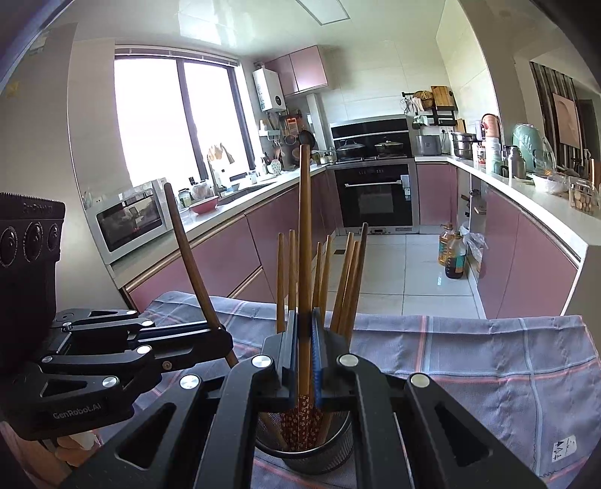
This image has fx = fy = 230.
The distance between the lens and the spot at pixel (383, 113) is 2.17 m.
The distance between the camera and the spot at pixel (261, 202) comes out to 1.32 m.
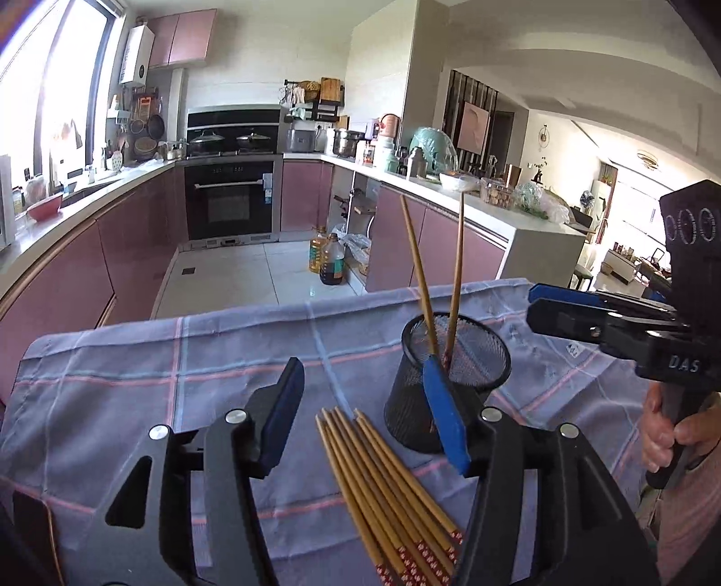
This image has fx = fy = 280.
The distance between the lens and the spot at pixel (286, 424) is 0.09 m.
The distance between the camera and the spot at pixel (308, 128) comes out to 2.41 m.
